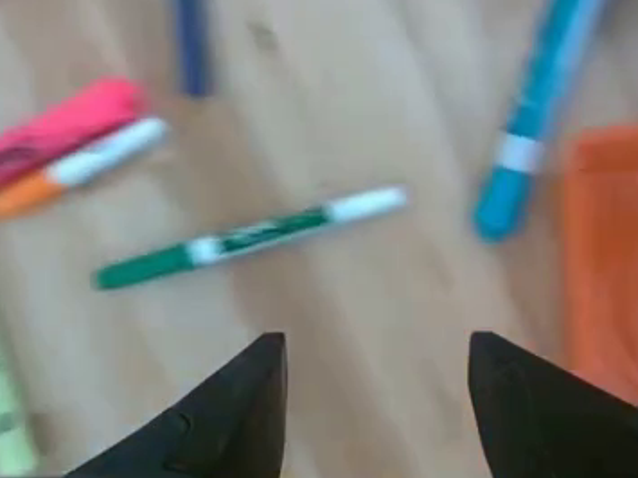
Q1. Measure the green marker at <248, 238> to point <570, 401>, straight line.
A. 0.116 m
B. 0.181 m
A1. B. 0.181 m

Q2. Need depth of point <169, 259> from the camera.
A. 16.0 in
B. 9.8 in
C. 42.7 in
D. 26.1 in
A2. B. 9.8 in

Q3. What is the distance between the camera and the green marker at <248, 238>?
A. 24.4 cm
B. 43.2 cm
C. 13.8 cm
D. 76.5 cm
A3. A. 24.4 cm

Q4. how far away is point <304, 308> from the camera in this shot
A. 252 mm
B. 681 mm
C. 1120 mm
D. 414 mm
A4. A. 252 mm

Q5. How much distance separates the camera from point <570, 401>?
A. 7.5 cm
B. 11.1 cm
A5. A. 7.5 cm

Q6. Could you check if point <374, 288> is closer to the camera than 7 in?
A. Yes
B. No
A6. B. No

